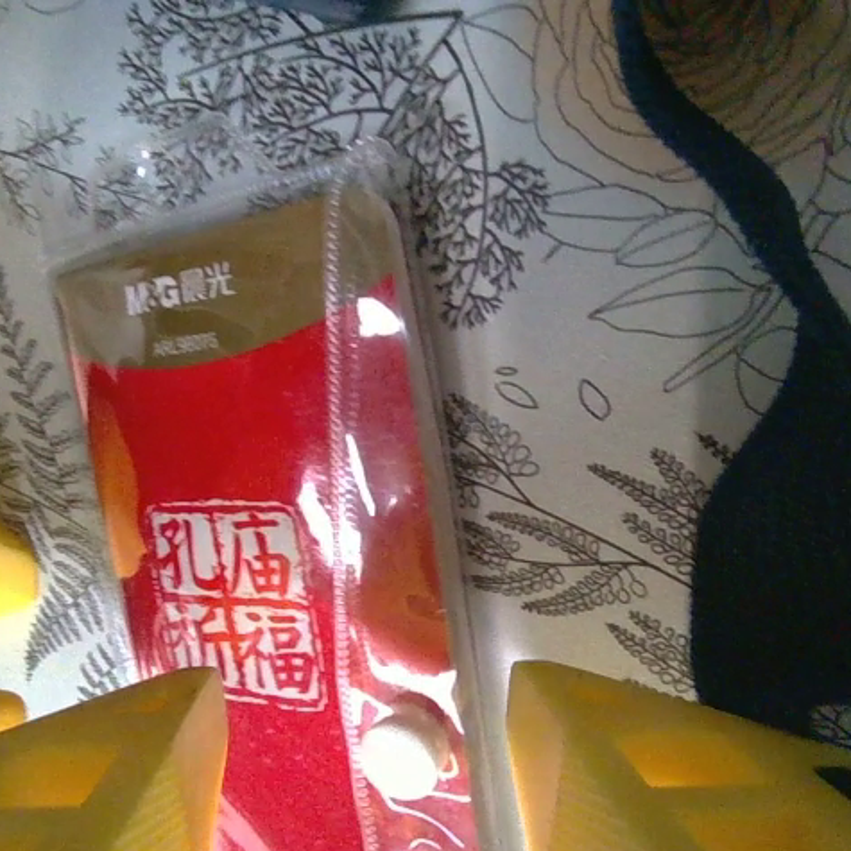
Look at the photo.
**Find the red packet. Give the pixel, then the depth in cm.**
237,538, 11.6 centimeters

